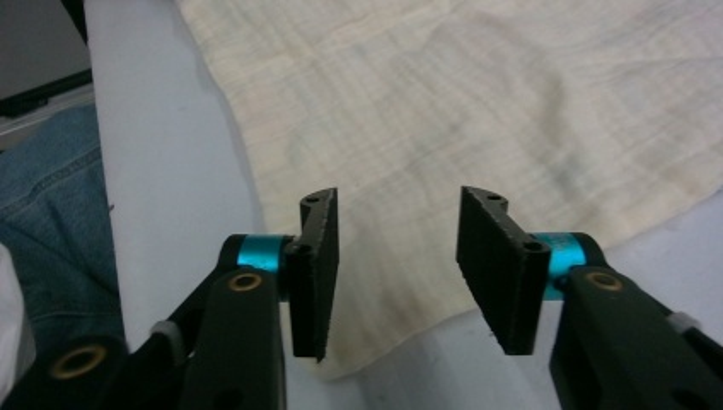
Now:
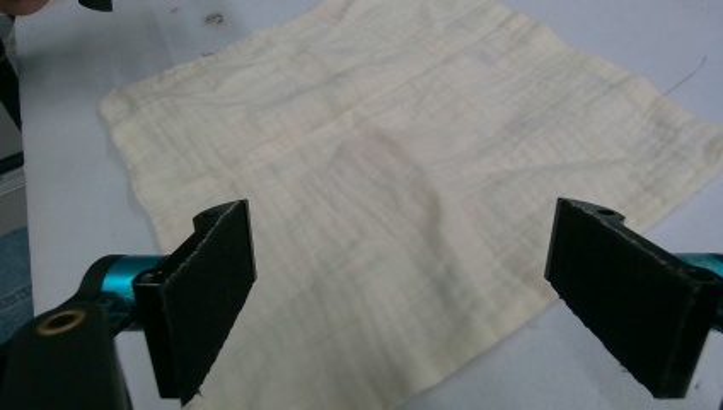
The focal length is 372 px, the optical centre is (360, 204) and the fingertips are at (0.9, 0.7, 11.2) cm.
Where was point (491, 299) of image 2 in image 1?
[625, 192]
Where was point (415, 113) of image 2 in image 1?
[523, 1]
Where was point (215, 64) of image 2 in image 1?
out of view
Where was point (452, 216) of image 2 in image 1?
[578, 100]
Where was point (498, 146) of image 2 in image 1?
[629, 35]
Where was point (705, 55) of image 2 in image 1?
out of view
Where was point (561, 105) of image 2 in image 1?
out of view
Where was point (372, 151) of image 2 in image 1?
[477, 33]
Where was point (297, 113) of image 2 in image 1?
out of view
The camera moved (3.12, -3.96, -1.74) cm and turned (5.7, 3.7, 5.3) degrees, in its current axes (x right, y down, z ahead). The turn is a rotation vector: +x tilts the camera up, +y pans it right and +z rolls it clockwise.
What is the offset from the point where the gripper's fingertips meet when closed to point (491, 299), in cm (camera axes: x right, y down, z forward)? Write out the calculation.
In image 1: (625, 192)
Lens distortion: small
Corrected for the turn = (625, 192) rotated by (-5.7, -3.7, -5.3) degrees = (590, 206)
Shift in x = 590 − 491 = 99 px
Pixels from centre = 590 − 360 = 230 px
Depth = (focal length × move right − pixels from centre × move ahead) / shift = (372 × 3.12 − 230 × (-1.74)) / 99 = (1160.64 − (-400.2)) / 99 = 1560.84 / 99 = 15.8 cm
Right of the camera = (x − centre x) × depth / focal length = (491 − 360) × 15.8 / 372 = 5.6 cm
Down from the camera = (y − centre y) × depth / focal length = (299 − 204) × 15.8 / 372 = 4.0 cm
From the fingertips = (right, down, depth) − fingertips = (5.6, 4.0, 15.8) − (0.9, 0.7, 11.2) = (4.7, 3.3, 4.6) cm
Between the fingers? no
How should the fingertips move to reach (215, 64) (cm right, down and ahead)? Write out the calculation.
In image 1: out of view, so can't triangulate
Estimated depth ≈ 28.5 cm
Right of the camera = (x − centre x) × depth / focal length = (215 − 360) × 28.5 / 372 = -11.1 cm
Down from the camera = (y − centre y) × depth / focal length = (64 − 204) × 28.5 / 372 = -10.7 cm
From the fingertips = (right, down, depth) − fingertips = (-11.1, -10.7, 28.5) − (0.9, 0.7, 11.2) = (-12.0, -11.4, 17.3) cm
Between the fingers? no
